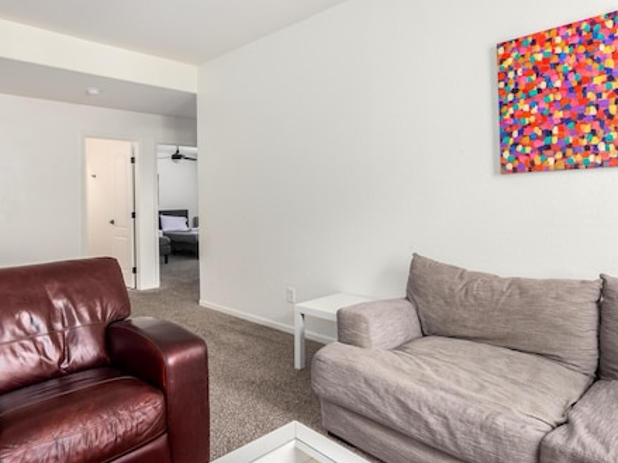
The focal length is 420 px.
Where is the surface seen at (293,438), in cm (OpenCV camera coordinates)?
(-6, 67, 140)

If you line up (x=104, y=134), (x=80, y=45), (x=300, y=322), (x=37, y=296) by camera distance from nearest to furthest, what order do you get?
(x=37, y=296), (x=300, y=322), (x=80, y=45), (x=104, y=134)

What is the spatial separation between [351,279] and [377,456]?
1.45 m

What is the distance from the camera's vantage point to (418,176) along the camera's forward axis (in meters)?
2.83

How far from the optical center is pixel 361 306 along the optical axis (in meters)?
2.33

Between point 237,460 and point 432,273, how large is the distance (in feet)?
5.21

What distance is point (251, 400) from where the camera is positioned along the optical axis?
244cm

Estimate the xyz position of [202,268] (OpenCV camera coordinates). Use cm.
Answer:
(-119, 40, 451)

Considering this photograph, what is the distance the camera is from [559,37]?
7.48 ft

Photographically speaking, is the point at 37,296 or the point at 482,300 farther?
the point at 482,300

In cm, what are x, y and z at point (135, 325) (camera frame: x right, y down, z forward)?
(-80, 43, 186)

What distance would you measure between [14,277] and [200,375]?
0.99 metres

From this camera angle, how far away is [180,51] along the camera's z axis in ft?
12.8

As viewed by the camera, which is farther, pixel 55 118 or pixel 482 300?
pixel 55 118

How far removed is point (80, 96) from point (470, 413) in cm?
460

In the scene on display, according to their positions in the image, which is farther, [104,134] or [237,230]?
[104,134]

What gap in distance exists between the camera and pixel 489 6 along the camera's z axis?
250 centimetres

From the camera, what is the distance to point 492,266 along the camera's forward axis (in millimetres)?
2581

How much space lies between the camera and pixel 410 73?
281 cm

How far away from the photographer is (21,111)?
4.17 meters

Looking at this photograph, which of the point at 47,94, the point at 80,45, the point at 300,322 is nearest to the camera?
the point at 300,322

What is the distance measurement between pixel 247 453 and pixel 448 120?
2.21m

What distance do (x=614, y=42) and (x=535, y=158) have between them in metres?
0.61
